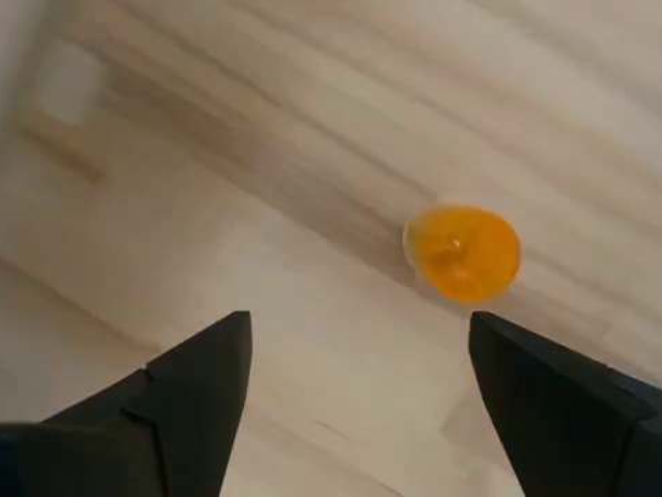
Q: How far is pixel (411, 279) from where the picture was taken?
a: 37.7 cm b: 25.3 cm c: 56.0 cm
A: b
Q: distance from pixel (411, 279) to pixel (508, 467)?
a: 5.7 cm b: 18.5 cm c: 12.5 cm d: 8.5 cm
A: c
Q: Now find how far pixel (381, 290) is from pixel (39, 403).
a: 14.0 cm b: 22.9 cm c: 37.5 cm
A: b
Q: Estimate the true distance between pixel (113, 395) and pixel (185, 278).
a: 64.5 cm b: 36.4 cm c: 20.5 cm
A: c
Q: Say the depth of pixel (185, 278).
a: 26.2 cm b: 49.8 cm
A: a
